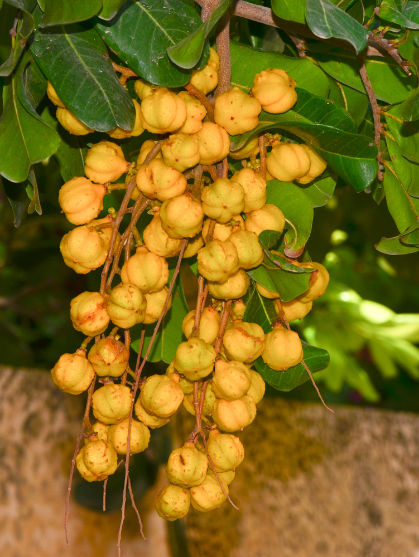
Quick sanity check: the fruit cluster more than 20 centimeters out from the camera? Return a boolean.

true

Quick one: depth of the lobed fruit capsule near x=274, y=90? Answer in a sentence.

From where the picture was taken, the lobed fruit capsule near x=274, y=90 is about 39.6 centimeters away.

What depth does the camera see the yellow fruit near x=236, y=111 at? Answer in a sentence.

Judging by eye, the yellow fruit near x=236, y=111 is 38.4 centimeters from the camera.

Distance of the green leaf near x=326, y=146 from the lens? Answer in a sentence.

Measured from the camera, the green leaf near x=326, y=146 is 40.0 centimeters away.

